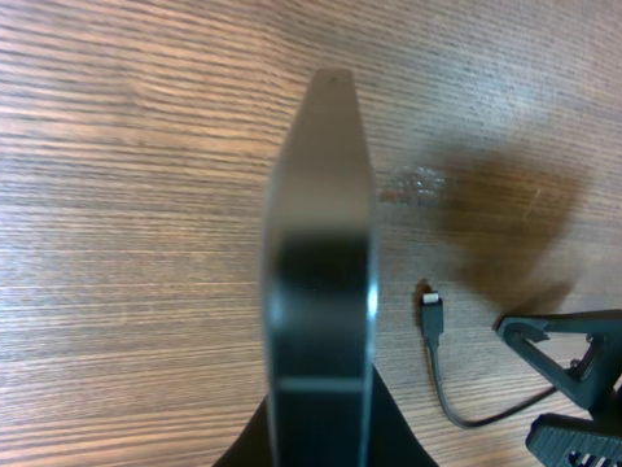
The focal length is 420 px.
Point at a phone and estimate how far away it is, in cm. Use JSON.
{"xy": [323, 245], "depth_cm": 5.0}
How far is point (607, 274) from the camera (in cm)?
28.1
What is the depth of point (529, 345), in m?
0.262
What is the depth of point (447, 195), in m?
0.197
